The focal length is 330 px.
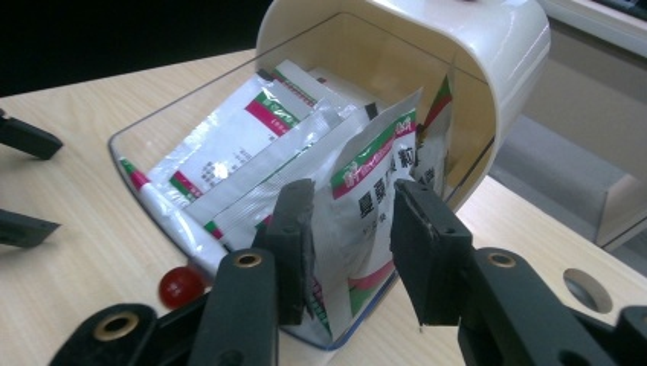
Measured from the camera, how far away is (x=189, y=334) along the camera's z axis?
6.4 centimetres

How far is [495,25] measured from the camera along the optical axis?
146 millimetres

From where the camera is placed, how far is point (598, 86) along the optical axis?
46.12 inches

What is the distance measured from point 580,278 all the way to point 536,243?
0.052 metres

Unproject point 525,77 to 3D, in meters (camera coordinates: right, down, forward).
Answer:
(0.097, -0.051, 0.158)

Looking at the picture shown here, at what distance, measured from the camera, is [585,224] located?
1439 millimetres

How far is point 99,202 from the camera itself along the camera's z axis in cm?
27.9

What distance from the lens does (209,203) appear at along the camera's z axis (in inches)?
4.44

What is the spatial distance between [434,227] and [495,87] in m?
0.073

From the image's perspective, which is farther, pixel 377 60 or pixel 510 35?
pixel 377 60

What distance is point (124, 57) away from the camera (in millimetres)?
768

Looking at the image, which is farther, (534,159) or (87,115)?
(534,159)

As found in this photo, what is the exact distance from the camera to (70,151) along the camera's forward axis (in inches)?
12.13

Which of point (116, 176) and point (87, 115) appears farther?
point (87, 115)

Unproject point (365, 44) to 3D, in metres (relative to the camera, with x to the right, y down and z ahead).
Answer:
(0.028, -0.090, 0.215)

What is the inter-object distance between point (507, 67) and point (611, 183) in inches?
84.77

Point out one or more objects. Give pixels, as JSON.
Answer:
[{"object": "sachet", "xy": [370, 206]}]

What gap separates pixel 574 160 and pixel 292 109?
7.106 ft
